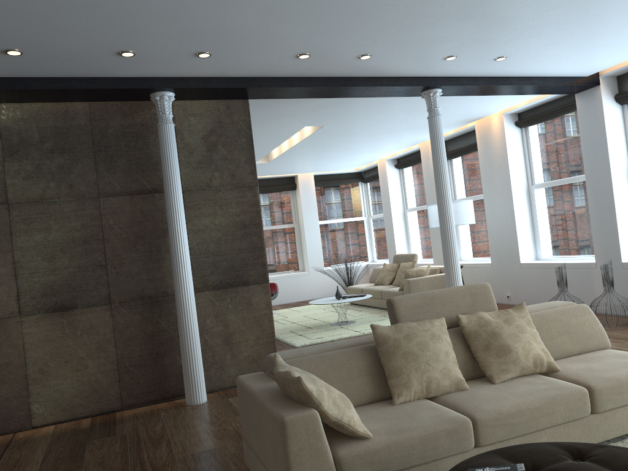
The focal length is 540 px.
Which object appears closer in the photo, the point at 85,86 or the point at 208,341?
the point at 85,86

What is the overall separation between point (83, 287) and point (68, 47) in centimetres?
212

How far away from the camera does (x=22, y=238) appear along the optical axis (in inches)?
191

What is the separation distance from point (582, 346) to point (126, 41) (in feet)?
12.9

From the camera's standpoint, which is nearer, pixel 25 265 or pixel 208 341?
pixel 25 265

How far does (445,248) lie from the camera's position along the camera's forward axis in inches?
239

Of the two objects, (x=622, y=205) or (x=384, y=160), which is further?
(x=384, y=160)

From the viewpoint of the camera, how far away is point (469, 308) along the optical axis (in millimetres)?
3634

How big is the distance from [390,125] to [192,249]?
166 inches

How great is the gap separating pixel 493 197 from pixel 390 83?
153 inches

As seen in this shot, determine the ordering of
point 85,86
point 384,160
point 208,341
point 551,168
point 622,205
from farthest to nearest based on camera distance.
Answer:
point 384,160 → point 551,168 → point 622,205 → point 208,341 → point 85,86

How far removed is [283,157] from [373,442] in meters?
8.03

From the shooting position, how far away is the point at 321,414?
256 centimetres

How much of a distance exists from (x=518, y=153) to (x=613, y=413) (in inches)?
238

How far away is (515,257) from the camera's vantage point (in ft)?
27.9

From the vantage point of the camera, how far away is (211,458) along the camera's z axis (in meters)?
3.63

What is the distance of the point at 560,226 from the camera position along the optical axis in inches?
315

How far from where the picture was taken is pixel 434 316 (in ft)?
11.6

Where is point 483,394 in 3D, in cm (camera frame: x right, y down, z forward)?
(96, 90, 308)

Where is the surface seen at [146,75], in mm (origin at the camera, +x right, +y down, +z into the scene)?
(-1486, -1420, 4835)

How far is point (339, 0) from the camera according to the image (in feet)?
12.4

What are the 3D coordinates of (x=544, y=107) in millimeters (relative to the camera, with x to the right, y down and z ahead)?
(3391, -1883, 8008)

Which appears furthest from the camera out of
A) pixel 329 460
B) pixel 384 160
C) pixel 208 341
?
pixel 384 160
